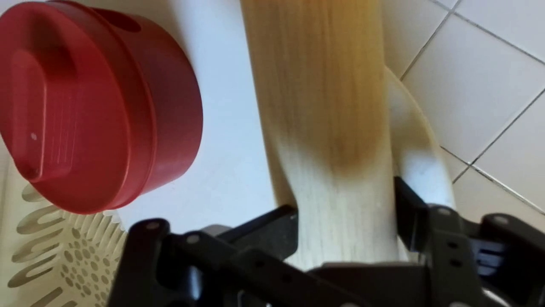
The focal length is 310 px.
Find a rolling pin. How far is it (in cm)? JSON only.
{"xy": [315, 37], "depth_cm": 11.2}
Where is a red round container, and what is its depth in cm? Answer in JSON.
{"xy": [101, 107], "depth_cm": 15.9}
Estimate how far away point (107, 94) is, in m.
0.15
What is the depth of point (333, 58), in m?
0.11
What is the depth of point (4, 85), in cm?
18.0
